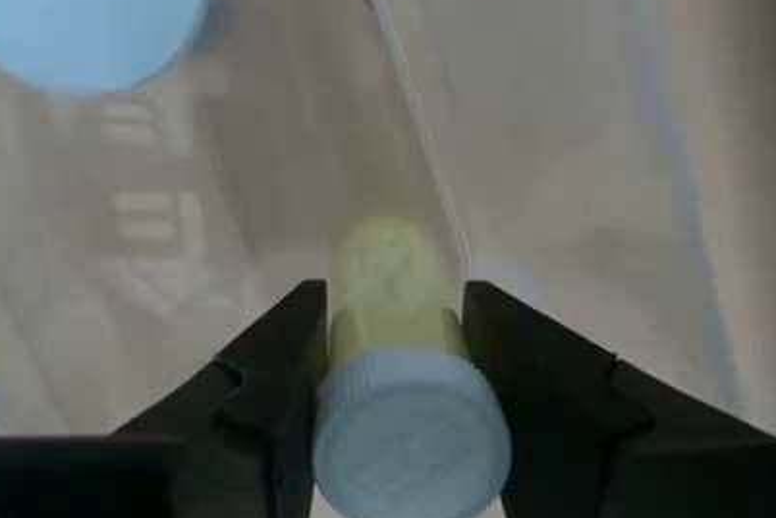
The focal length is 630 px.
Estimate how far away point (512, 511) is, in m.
0.09
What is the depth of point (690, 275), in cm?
15.4
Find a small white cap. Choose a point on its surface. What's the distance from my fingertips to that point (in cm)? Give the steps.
Where the fingertips would meet: pixel (405, 305), depth ≈ 10.9 cm
Small white cap: pixel (414, 435), depth ≈ 7.4 cm
Ahead = object depth - fingertip depth = 7.4 - 10.9 = -3.5 cm
Right of the fingertips ≈ -0.2 cm
Down from the fingertips ≈ 0.9 cm
Straight-line distance = sqrt(ahead^2 + right^2 + down^2) = sqrt((-3.5)^2 + (-0.2)^2 + 0.9^2) = 3.6 cm
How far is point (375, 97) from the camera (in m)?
0.14
